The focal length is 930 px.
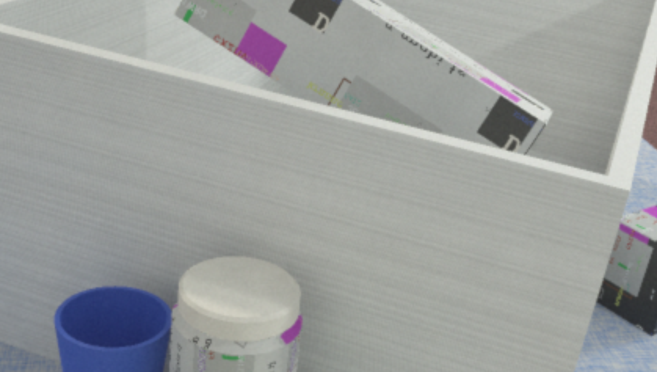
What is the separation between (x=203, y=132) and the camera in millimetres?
514

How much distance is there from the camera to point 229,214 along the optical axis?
1.730ft

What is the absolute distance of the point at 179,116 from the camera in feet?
1.690

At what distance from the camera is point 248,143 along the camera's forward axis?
19.92 inches

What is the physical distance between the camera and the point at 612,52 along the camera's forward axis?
997 mm

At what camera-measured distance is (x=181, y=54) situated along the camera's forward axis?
82.9 cm

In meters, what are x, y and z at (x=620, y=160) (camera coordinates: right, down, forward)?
(0.149, -0.013, 0.474)

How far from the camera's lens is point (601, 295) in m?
0.774

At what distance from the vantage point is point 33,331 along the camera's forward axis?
0.619 m

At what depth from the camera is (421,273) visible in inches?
19.59
